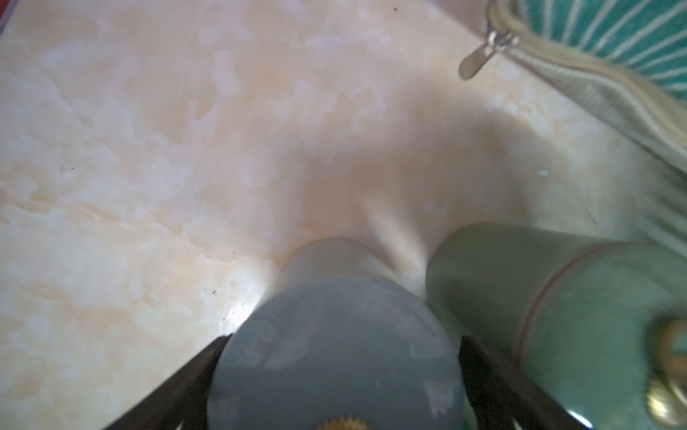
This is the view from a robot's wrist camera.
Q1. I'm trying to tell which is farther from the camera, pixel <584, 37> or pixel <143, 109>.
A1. pixel <143, 109>

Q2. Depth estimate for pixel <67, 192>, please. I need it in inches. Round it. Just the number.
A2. 6

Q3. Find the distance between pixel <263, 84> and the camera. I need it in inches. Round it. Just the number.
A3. 6

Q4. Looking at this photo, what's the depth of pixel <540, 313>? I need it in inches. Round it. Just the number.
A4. 3

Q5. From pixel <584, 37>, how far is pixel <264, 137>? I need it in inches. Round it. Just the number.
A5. 6

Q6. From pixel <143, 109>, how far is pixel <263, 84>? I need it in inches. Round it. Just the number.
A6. 3

